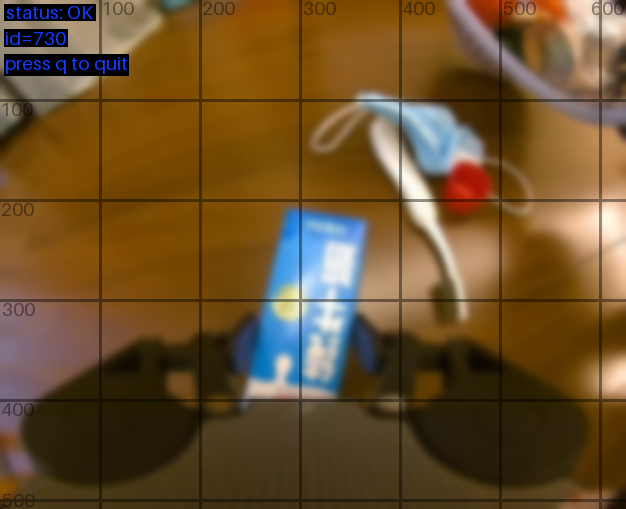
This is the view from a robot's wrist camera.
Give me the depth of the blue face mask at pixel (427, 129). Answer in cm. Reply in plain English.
Around 17.4 cm.

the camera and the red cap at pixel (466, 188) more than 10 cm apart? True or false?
True

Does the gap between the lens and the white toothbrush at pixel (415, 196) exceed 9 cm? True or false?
True

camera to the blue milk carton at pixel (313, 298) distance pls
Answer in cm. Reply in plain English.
The depth is 14.1 cm.

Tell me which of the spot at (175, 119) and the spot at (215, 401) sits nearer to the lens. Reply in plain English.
It looks like the spot at (215, 401) is nearer.

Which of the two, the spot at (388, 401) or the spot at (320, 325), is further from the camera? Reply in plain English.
The spot at (320, 325) is further away.

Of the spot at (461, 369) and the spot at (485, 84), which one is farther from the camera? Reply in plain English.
The spot at (485, 84) sits farther back.

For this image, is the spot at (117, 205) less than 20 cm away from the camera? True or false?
False

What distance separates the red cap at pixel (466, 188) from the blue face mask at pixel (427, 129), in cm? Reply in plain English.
roughly 5.8 cm

